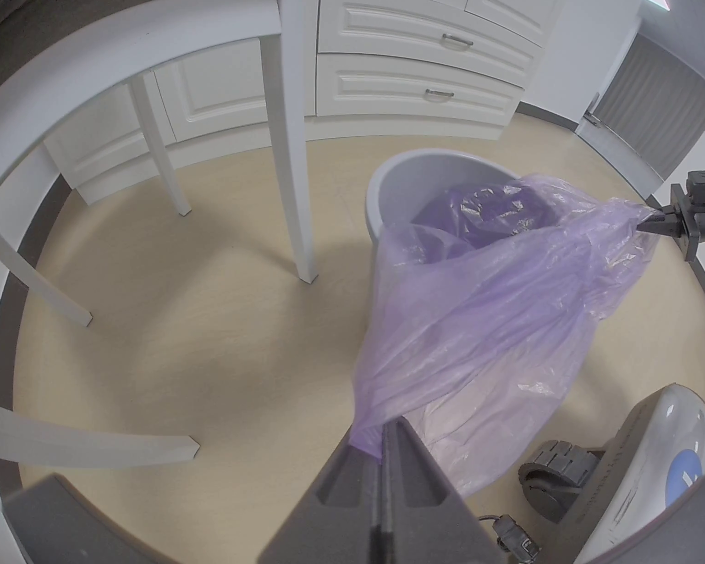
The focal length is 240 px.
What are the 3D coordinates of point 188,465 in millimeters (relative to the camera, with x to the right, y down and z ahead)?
(-245, 256, 248)

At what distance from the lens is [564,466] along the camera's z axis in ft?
0.556

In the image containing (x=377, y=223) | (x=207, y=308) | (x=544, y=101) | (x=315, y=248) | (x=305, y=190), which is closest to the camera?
(x=377, y=223)

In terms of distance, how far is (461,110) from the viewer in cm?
69.3

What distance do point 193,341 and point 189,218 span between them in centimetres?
30.6

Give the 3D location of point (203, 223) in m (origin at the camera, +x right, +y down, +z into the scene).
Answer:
(-0.334, -0.133, 0.484)

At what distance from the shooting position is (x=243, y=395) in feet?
1.022

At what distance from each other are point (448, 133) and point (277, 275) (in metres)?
0.828

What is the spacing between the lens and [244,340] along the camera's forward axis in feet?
1.162

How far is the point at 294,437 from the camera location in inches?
11.26

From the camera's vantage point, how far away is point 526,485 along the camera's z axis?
0.705 ft

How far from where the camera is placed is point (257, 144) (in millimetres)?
643

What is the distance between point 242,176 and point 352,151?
32.5 centimetres

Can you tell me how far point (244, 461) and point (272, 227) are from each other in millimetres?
419

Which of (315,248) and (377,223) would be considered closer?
(377,223)

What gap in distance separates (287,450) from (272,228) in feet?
1.325

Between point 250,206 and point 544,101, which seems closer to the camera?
point 250,206

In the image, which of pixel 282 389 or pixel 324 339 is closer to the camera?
pixel 282 389

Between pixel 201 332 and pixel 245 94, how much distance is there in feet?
1.915

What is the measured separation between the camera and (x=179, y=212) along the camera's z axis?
48.7cm

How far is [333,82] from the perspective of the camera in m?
0.542

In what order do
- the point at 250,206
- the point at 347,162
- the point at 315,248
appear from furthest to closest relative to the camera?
the point at 347,162, the point at 250,206, the point at 315,248

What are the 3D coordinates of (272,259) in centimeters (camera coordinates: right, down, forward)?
(-14.9, -4.2, 43.8)
